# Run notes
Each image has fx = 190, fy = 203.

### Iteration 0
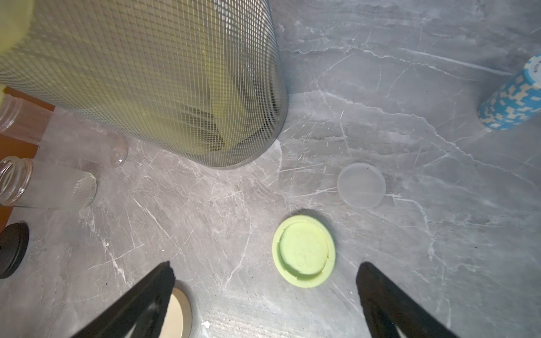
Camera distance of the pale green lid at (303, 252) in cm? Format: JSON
{"answer_cm": 24.9}
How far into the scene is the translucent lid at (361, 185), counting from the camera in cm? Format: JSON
{"answer_cm": 23.9}

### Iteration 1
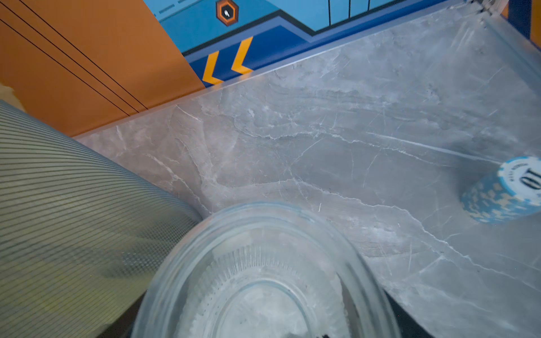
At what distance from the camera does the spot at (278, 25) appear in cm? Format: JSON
{"answer_cm": 39.0}
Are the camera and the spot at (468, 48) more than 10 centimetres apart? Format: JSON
{"answer": true}

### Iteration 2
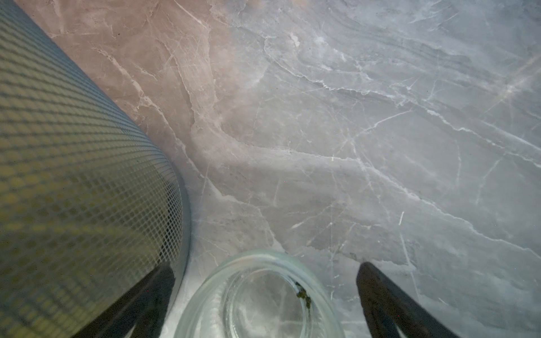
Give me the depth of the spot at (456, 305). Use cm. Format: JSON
{"answer_cm": 13.4}
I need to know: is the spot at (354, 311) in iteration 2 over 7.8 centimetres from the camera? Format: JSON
{"answer": true}
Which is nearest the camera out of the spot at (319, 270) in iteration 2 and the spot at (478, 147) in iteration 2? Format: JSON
{"answer": "spot at (319, 270) in iteration 2"}
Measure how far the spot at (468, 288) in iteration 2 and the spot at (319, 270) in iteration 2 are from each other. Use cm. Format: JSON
{"answer_cm": 10.6}
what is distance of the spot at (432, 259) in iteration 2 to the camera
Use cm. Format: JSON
{"answer_cm": 14.5}
